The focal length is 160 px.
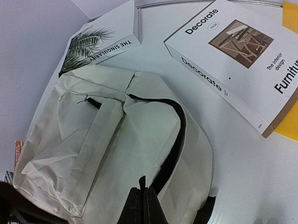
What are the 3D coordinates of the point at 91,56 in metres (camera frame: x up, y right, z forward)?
(0.141, -0.136, 0.372)

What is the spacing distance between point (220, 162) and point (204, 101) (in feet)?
0.309

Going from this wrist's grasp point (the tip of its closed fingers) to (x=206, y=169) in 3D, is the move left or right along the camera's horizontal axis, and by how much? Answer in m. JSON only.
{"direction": "right", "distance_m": 0.077}

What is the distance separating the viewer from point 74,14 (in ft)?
1.824

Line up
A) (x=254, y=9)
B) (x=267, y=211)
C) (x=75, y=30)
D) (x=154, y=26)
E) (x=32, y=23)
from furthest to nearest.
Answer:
(x=75, y=30) → (x=32, y=23) → (x=154, y=26) → (x=254, y=9) → (x=267, y=211)

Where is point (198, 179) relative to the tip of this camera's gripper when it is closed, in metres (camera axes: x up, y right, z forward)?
(-0.034, 0.064, 0.090)

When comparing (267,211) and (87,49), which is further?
(87,49)

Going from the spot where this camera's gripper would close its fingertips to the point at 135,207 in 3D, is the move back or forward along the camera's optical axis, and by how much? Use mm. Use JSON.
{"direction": "back", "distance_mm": 26}

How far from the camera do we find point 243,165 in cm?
17.6

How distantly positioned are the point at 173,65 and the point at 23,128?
58.1 centimetres

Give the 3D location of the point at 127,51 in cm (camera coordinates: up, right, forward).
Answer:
(14.5, -4.2, 36.2)

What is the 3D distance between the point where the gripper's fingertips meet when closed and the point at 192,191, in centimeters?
11.1

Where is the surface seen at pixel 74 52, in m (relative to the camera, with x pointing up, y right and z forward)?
(0.178, -0.209, 0.420)

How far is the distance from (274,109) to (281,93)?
0.080ft

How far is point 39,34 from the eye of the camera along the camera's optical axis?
0.464 meters

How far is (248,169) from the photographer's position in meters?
0.170

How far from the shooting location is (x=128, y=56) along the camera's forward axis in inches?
13.88

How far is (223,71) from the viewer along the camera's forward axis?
191 mm

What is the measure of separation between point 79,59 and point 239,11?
38.4 centimetres

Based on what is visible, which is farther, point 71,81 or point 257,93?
point 71,81

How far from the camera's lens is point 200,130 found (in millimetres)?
210

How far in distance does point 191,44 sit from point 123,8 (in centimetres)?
27.6

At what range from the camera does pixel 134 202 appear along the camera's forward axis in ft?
0.237

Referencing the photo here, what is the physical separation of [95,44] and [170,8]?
0.218 m

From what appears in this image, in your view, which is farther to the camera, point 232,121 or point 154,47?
point 154,47

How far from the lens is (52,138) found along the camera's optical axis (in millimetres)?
314

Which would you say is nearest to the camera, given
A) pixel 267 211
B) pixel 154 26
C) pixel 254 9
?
pixel 267 211
